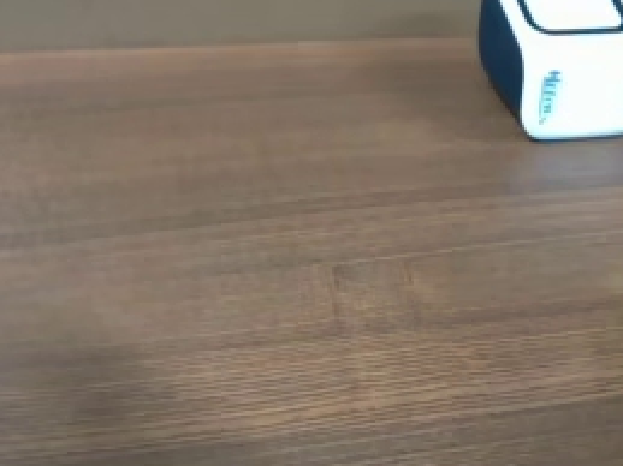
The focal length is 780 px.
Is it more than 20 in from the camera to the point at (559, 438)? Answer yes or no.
no
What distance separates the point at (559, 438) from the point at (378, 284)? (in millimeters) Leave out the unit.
116
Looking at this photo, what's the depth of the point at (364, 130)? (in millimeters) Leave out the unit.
502
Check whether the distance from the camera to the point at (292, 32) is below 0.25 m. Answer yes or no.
no
